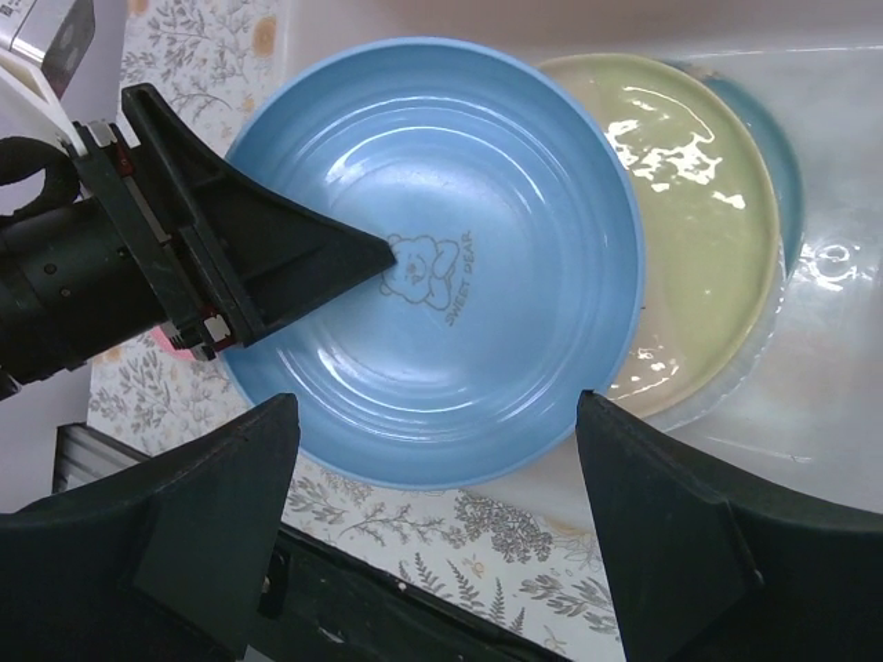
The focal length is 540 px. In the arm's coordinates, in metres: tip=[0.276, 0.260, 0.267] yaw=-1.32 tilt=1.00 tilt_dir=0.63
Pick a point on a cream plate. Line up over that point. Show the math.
Cream plate: pixel (704, 236)
Going straight down, the gripper lands at: (563, 384)
Offset right in the picture ≈ 0.053 m
Offset up in the picture ≈ 0.074 m
Picture right, in the arm's axes = (cos(yaw), sin(yaw)) = (cos(-1.32), sin(-1.32)) = (0.248, -0.969)
Picture up, in the arm's axes = (-sin(yaw), cos(yaw)) = (0.969, 0.248)
Move = offset right × picture right + offset up × picture up = 0.053 × (0.248, -0.969) + 0.074 × (0.969, 0.248) = (0.085, -0.033) m
Target = tip + move = (0.276, 0.260) + (0.085, -0.033) = (0.361, 0.227) m
Distance to move = √(0.085² + (-0.033)²) = 0.091 m
Lined up before the move (within 0.02 m)? 0.091 ≥ 0.02, so no
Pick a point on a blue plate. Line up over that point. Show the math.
Blue plate: pixel (442, 262)
Going straight down, the gripper lands at: (563, 384)
Offset right in the picture ≈ -0.054 m
Offset up in the picture ≈ 0.057 m
Picture right, in the arm's axes = (cos(yaw), sin(yaw)) = (cos(-1.32), sin(-1.32)) = (0.248, -0.969)
Picture up, in the arm's axes = (-sin(yaw), cos(yaw)) = (0.969, 0.248)
Move = offset right × picture right + offset up × picture up = -0.054 × (0.248, -0.969) + 0.057 × (0.969, 0.248) = (0.042, 0.066) m
Target = tip + move = (0.276, 0.260) + (0.042, 0.066) = (0.318, 0.326) m
Distance to move = √(0.042² + 0.066²) = 0.078 m
Lined up before the move (within 0.02 m)? 0.078 ≥ 0.02, so no
